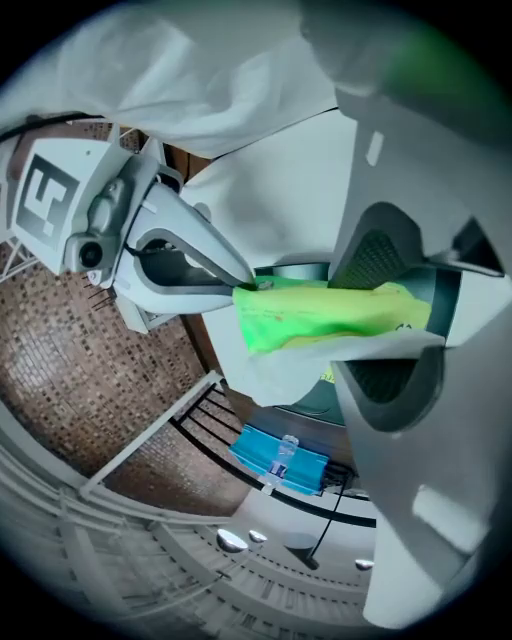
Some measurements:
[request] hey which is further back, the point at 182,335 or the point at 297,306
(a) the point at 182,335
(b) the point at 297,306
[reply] (a) the point at 182,335
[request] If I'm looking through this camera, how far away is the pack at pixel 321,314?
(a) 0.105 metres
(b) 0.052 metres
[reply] (a) 0.105 metres
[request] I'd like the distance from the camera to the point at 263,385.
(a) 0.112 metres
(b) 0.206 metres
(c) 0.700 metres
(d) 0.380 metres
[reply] (a) 0.112 metres
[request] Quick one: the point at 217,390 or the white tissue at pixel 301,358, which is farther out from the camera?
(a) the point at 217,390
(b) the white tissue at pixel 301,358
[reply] (a) the point at 217,390
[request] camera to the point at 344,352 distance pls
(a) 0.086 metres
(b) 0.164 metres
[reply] (a) 0.086 metres
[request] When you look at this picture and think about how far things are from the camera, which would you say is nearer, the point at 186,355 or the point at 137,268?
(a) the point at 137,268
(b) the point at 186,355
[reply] (a) the point at 137,268
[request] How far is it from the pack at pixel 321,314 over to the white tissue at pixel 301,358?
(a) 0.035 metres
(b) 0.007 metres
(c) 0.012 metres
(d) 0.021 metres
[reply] (a) 0.035 metres
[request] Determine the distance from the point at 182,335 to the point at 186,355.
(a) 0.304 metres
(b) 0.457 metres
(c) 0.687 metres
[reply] (a) 0.304 metres
